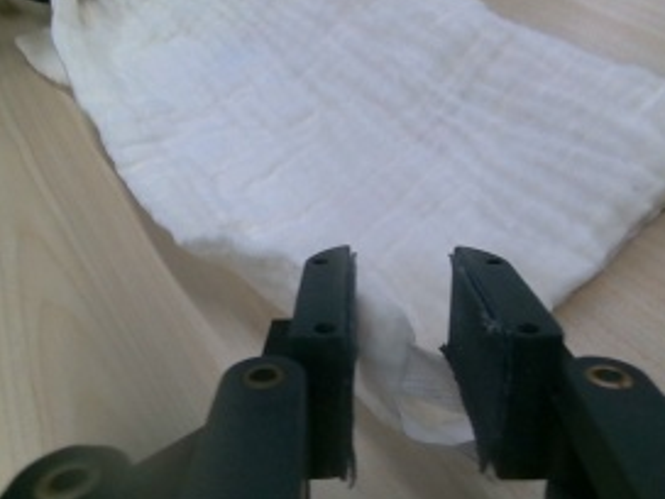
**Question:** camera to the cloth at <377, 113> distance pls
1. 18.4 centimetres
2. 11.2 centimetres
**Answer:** 1. 18.4 centimetres

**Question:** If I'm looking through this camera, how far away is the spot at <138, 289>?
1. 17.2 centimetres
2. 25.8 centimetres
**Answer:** 1. 17.2 centimetres

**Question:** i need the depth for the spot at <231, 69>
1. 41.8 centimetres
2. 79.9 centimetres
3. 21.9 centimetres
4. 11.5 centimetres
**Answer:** 3. 21.9 centimetres

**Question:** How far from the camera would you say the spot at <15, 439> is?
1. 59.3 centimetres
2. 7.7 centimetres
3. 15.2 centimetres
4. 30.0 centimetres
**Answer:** 3. 15.2 centimetres

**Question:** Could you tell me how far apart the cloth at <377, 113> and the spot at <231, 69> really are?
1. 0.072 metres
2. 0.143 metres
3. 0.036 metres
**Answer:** 1. 0.072 metres

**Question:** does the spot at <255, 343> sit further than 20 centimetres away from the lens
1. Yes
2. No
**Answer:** 2. No

